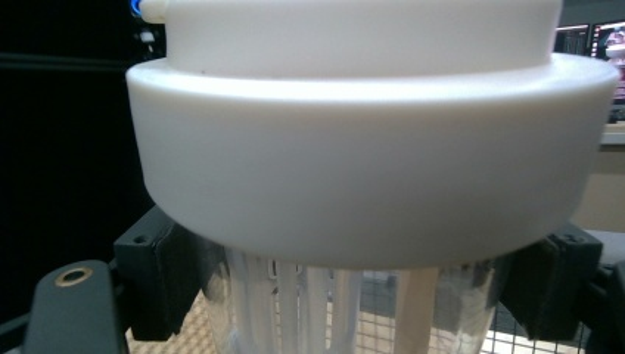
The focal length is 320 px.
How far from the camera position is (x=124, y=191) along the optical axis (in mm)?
1207

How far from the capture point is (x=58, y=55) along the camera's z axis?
3.275ft

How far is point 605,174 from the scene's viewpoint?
1214 mm

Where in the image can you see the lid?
(369, 164)

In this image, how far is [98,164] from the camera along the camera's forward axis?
3.657ft

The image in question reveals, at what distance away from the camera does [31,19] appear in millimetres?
938

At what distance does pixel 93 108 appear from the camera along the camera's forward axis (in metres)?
1.081

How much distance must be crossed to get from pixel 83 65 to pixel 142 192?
495 millimetres

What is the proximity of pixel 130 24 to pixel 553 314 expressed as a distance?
1.475 metres

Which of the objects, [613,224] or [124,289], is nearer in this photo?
[124,289]

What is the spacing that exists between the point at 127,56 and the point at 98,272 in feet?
4.553

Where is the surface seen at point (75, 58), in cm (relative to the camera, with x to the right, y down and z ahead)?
(-74.1, -37.2, 99.8)

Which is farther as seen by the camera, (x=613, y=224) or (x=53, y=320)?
(x=613, y=224)

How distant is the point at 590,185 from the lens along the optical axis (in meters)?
1.238

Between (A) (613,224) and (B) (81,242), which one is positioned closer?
(B) (81,242)

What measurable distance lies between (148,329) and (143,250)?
0.022 meters

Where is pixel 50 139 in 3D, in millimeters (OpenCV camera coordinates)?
(-806, -115, 982)

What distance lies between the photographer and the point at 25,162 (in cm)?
93.0
